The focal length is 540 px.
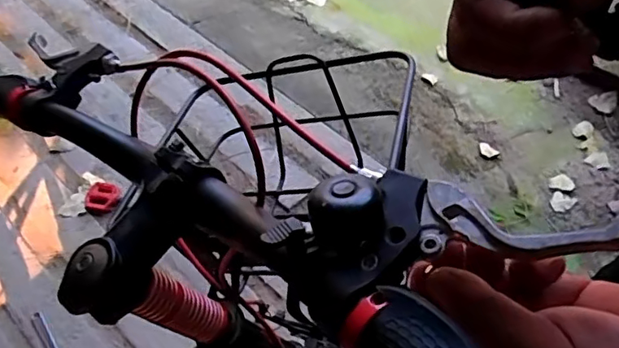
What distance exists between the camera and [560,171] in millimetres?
1405

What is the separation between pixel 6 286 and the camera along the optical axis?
122.5cm

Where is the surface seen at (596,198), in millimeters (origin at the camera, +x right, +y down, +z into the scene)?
(723, 63, 1349)

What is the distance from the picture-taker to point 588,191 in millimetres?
1364

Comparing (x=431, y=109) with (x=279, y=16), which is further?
(x=279, y=16)

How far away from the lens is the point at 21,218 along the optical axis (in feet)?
4.42

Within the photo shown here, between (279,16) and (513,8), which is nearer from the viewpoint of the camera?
(513,8)

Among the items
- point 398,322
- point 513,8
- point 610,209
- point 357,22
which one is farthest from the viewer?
point 357,22

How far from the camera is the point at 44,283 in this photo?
121.0cm

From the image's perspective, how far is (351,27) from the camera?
1.76 metres

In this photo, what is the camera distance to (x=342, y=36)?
5.717 ft

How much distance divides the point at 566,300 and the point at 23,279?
1.25m

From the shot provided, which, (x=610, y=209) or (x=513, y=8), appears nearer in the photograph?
(x=513, y=8)

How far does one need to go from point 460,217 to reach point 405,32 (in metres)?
1.58

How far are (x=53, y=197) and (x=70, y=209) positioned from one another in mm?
52

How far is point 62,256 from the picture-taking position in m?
1.26

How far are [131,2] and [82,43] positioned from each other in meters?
0.26

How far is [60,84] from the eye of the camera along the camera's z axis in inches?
16.26

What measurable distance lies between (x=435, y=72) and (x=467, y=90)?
112 mm

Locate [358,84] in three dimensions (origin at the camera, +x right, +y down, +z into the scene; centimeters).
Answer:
(14.6, -25.9, 162.2)

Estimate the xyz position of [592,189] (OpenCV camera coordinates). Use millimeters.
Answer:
(718, 39, 1361)

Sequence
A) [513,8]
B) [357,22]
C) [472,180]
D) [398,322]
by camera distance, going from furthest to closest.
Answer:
[357,22]
[472,180]
[513,8]
[398,322]

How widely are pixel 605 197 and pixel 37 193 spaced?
142.1cm
